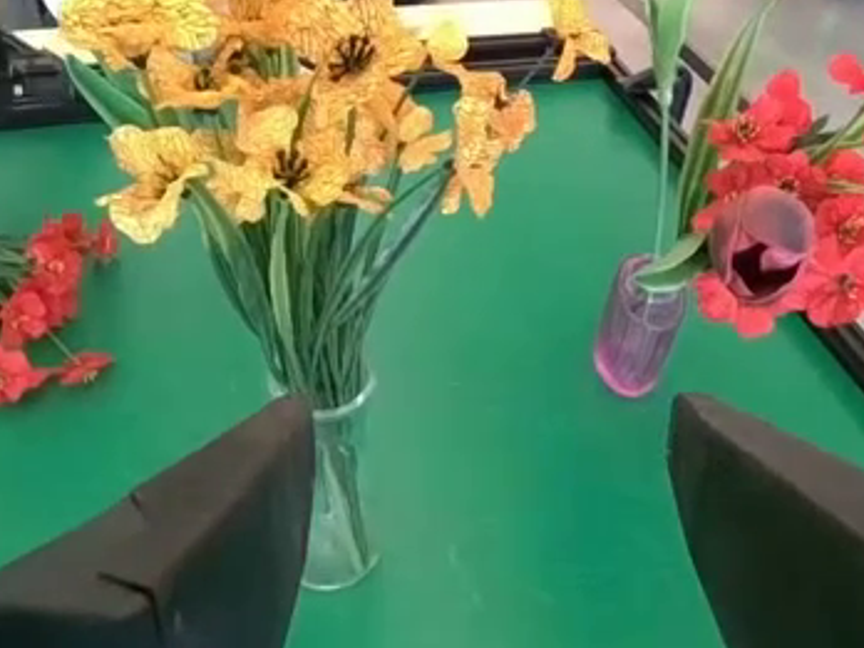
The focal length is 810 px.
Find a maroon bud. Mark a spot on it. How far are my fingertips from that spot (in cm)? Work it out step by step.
Where the fingertips would meet: pixel (494, 433), depth ≈ 10.9 cm
Maroon bud: pixel (763, 229), depth ≈ 26.0 cm
Forward = object depth − fingertip depth = 26.0 − 10.9 = 15.1 cm
Right of the fingertips ≈ 10.2 cm
Down from the fingertips ≈ -4.0 cm
Distance = √(forward² + right² + down²) = √(15.1² + 10.2² + (-4.0)²) = 18.7 cm
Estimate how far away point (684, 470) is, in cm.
10.3
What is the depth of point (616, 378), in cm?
52.5
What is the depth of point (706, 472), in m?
0.095
